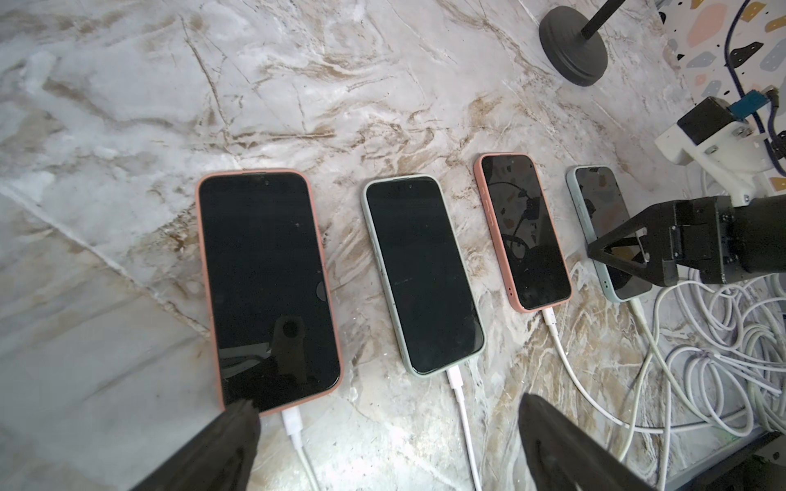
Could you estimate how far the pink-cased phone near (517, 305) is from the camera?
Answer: 25.0 centimetres.
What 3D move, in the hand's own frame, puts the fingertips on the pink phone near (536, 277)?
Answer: Right: 14.0 centimetres, then down: 4.7 centimetres, then forward: 16.2 centimetres.
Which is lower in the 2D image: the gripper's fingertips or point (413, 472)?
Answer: Point (413, 472).
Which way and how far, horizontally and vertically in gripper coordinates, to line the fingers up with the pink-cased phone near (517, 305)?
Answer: Right: 11.7 centimetres, then down: 6.3 centimetres.
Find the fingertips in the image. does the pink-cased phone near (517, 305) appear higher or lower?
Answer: Higher.
